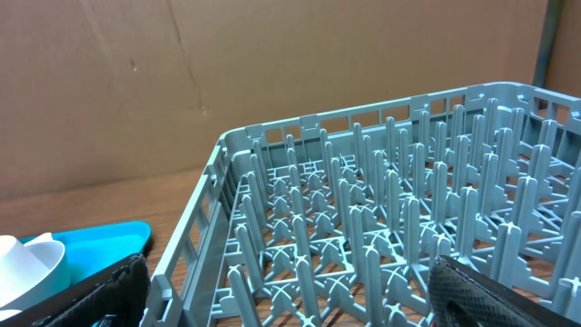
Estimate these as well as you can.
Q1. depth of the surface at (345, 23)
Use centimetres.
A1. 52.3 cm

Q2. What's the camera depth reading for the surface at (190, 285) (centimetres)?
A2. 26.0 cm

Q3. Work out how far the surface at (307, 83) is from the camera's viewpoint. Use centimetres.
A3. 56.8 cm

